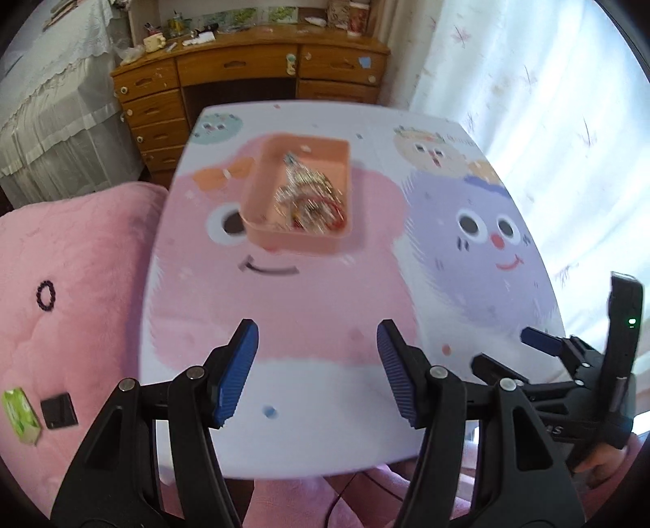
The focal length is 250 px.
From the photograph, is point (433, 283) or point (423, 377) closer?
point (423, 377)

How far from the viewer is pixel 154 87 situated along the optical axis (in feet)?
2.33

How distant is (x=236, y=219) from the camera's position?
326 mm

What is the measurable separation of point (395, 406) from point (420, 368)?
0.658ft

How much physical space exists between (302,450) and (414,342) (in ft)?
0.57

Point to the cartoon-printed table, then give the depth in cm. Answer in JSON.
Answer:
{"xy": [333, 325], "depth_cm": 26.9}

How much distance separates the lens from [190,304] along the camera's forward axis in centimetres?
26.2

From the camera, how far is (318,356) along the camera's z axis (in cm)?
25.1

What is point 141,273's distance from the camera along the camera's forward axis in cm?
47.3

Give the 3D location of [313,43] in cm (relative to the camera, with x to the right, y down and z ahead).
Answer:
(-2.2, -78.1, 67.5)

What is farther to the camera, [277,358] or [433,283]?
[433,283]

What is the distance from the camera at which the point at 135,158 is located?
1.05 metres

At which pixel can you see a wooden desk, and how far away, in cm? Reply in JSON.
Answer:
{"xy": [233, 64], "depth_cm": 71.8}

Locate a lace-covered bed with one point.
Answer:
[53, 89]

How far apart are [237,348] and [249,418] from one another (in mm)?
182

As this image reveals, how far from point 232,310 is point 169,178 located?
1253 mm

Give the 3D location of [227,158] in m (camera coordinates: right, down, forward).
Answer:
(-0.157, -0.164, 0.383)

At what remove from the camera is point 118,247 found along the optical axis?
1.448 ft

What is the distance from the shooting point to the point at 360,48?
69.8 cm

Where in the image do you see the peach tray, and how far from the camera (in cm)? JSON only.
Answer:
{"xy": [260, 191], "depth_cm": 33.1}

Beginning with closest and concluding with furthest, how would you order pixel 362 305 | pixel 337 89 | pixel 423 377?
pixel 423 377, pixel 362 305, pixel 337 89
